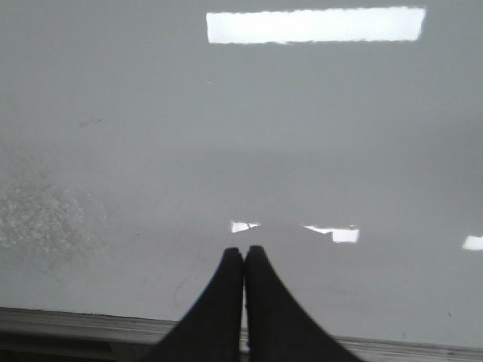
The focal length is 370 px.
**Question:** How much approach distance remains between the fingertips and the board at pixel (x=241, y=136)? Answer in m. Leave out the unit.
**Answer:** 0.199

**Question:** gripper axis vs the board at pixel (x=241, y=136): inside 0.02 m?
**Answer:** yes

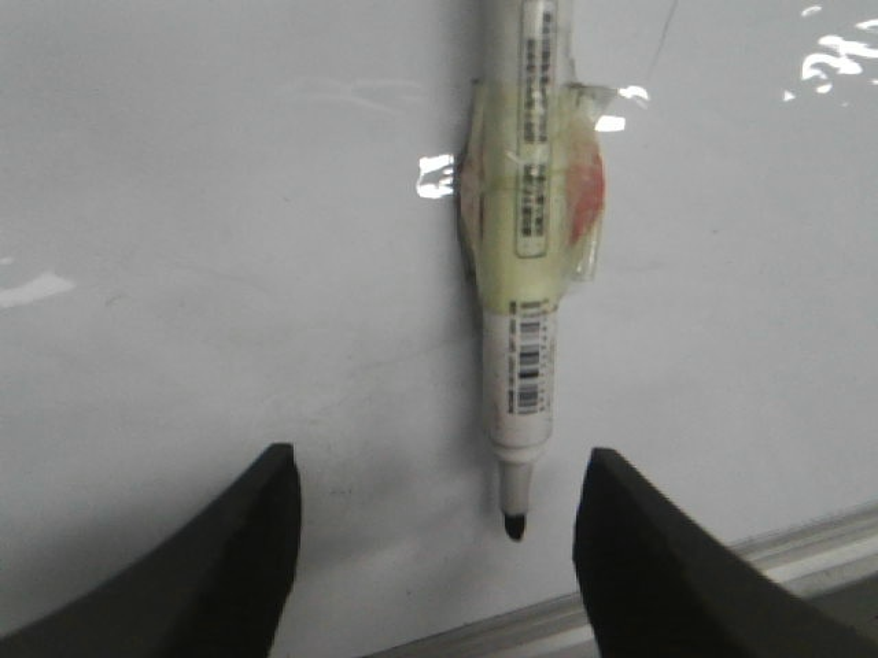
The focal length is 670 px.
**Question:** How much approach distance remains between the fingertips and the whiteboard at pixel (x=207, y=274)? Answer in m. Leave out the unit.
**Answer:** 0.041

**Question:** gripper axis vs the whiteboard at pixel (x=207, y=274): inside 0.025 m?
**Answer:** no

